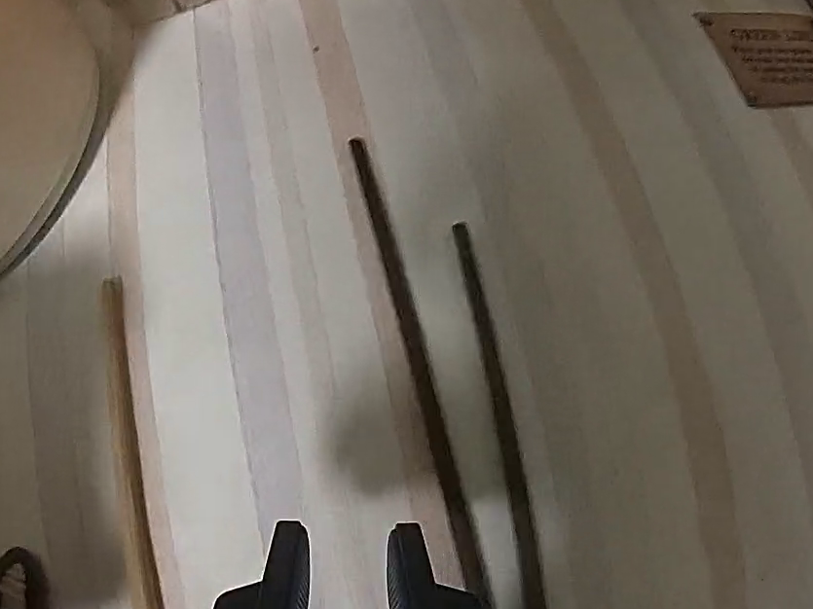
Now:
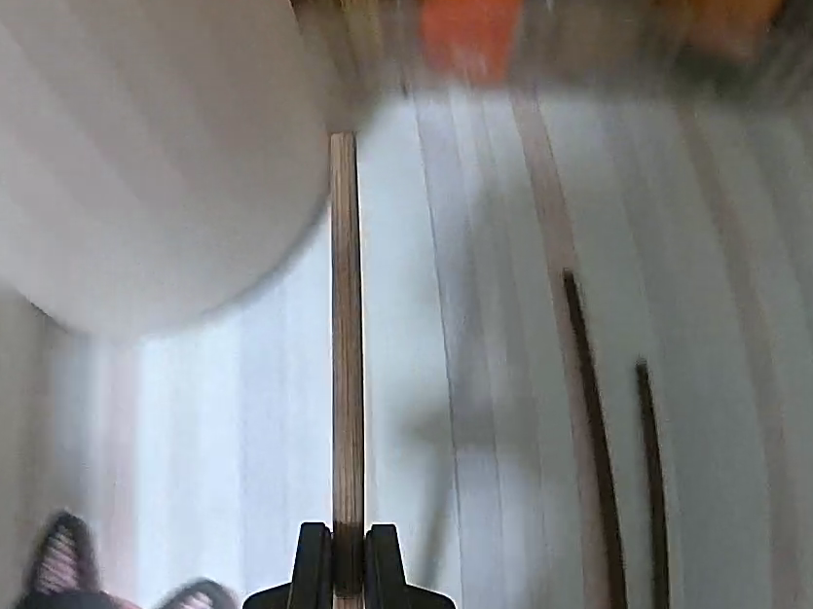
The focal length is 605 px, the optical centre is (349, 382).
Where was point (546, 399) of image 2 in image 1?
[339, 286]
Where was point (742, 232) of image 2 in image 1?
[588, 55]
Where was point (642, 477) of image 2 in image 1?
[474, 362]
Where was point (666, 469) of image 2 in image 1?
[508, 348]
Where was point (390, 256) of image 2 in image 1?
[164, 169]
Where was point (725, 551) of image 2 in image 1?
[610, 445]
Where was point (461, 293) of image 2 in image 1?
[237, 189]
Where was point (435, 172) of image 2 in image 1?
[210, 73]
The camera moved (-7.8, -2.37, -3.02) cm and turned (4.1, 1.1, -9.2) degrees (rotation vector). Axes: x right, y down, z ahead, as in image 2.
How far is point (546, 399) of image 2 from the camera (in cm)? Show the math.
Same point in image 1: (339, 286)
Lens distortion: too large to triangulate
Depth: about 22.1 cm
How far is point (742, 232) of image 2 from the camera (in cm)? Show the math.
Same point in image 1: (588, 55)
Lens distortion: too large to triangulate
Depth: about 22.9 cm
